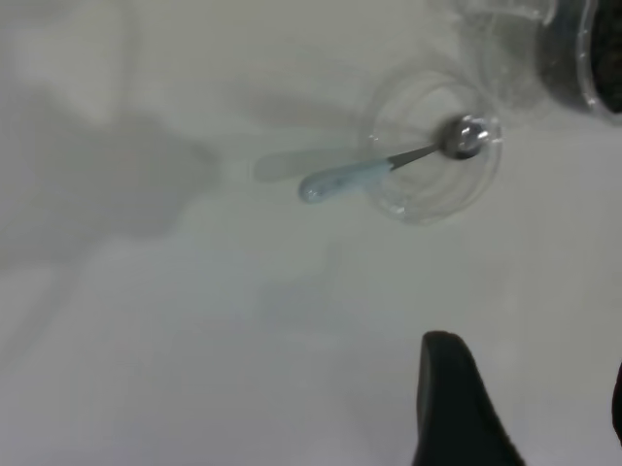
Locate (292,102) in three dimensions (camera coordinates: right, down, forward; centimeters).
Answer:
(-1.3, -7.1, 30.6)

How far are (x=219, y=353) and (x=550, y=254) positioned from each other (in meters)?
0.248

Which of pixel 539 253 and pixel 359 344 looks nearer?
pixel 359 344

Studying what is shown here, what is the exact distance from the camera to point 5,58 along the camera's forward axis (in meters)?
0.244

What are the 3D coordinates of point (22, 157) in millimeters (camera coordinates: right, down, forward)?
(-124, -35, 253)

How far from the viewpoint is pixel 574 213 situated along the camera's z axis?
0.427m

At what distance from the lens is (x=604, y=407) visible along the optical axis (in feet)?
1.616

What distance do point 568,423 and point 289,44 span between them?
0.365 meters

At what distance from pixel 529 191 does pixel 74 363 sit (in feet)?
0.971

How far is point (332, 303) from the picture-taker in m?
0.343

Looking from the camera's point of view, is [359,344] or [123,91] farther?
[359,344]

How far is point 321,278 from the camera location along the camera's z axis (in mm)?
336

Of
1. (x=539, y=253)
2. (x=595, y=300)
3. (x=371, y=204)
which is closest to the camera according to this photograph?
(x=371, y=204)

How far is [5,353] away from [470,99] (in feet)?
0.929

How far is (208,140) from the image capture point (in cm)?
28.9

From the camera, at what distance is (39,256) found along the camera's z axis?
26.4 cm

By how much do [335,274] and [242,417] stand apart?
0.095 meters

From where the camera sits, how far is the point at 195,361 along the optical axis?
0.309m

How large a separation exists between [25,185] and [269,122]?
4.58 inches

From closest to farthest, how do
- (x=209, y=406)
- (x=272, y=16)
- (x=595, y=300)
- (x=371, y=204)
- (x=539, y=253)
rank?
(x=272, y=16)
(x=209, y=406)
(x=371, y=204)
(x=539, y=253)
(x=595, y=300)

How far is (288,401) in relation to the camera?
0.341 metres

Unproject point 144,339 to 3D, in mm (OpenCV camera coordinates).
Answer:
(-85, 49, 293)
